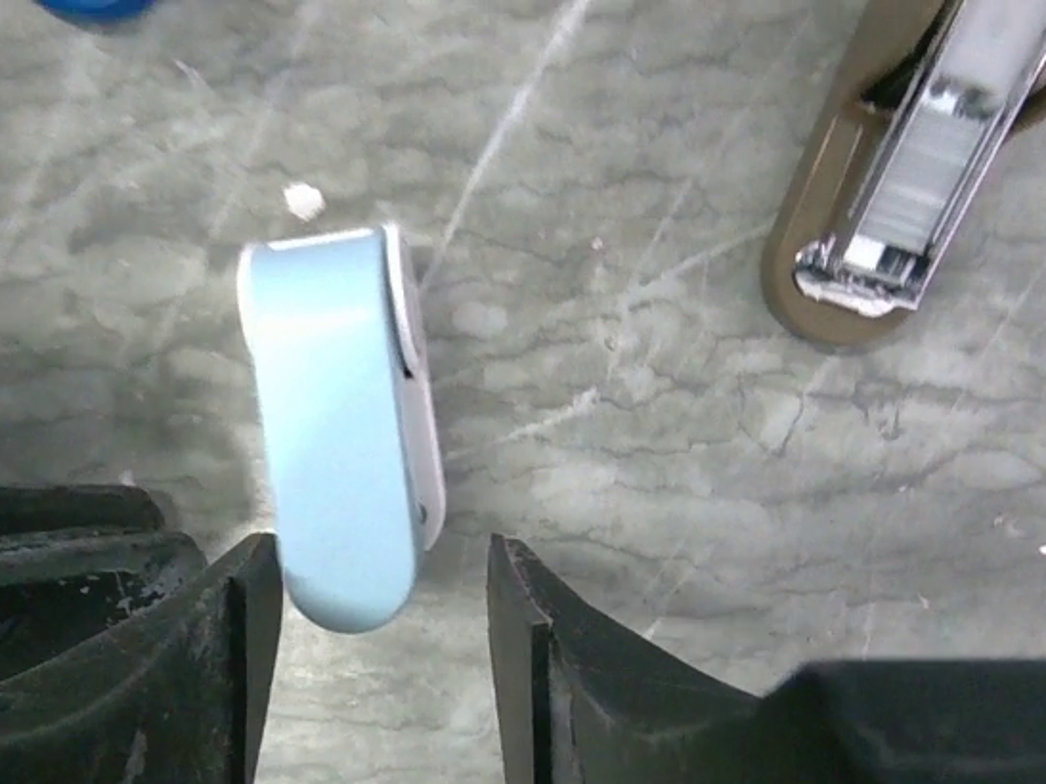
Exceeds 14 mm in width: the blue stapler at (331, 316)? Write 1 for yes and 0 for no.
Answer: 1
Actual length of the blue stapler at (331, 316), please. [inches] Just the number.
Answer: 2.5
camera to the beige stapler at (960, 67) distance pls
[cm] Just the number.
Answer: 12.4
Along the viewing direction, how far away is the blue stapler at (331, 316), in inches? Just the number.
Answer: 4.9
